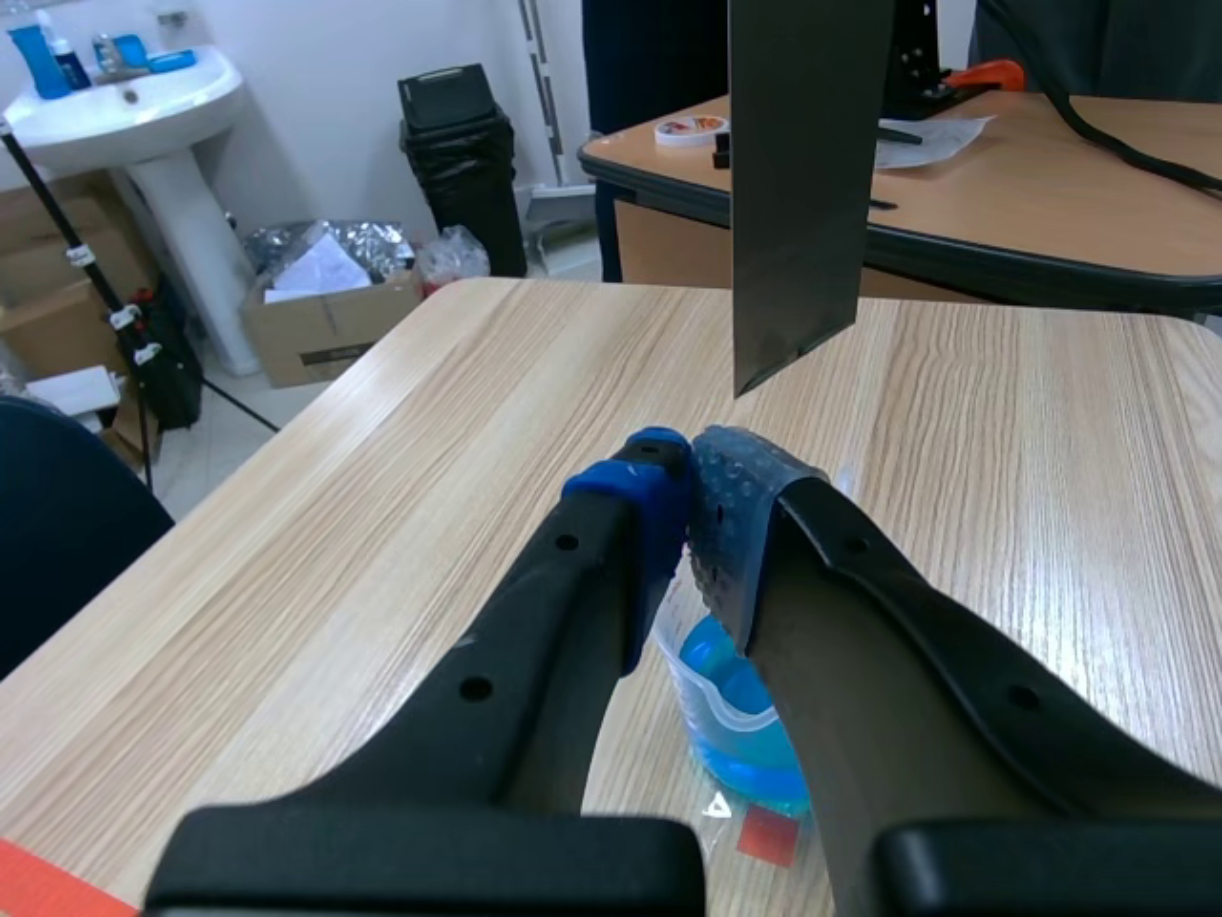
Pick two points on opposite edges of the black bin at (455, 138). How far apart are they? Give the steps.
Actual size ≈ 28.1 cm
Opposite edges: (416, 179), (513, 169)
Size in the image = √((513 - 416)² + (179 - 169)²) = 98 px
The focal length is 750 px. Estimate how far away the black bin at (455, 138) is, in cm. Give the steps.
Distance from the camera = focal length · actual size / size in the image = 750 · 28.1 / 98 = 215.1 cm
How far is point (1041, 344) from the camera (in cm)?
49.3
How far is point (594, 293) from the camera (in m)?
0.632
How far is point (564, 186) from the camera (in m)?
2.498
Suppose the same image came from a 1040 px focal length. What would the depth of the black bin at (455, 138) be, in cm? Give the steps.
Distance from the camera = focal length · actual size / size in the image = 1040 · 28.1 / 98 = 298.2 cm
